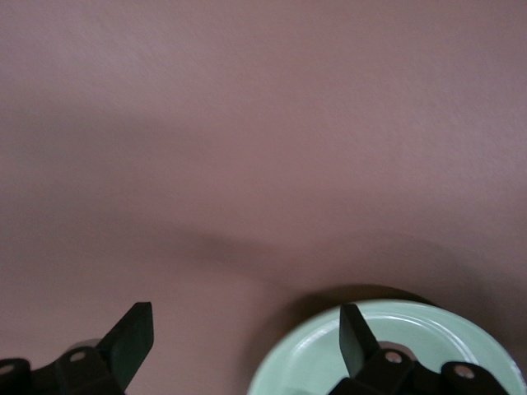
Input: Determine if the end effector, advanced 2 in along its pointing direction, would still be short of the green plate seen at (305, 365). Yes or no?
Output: yes
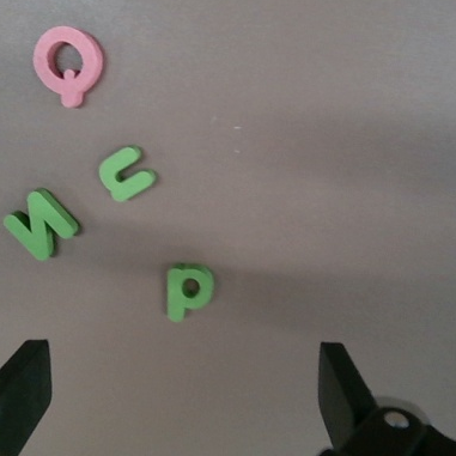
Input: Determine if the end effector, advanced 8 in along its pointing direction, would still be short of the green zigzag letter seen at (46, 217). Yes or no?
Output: no
